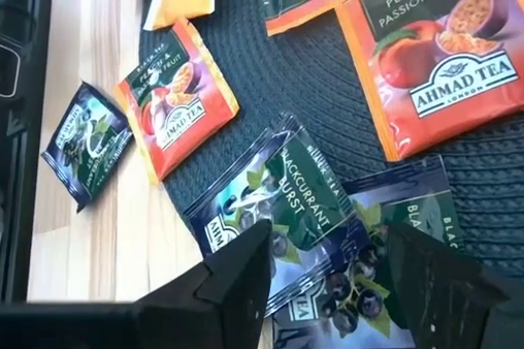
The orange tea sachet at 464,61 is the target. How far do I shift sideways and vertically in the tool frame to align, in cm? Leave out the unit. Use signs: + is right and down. [4.5, -5.5]
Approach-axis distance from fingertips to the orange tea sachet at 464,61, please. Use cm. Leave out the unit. 2.8
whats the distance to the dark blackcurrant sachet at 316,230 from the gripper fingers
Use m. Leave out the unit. 0.017
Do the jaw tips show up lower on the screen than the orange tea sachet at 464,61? yes
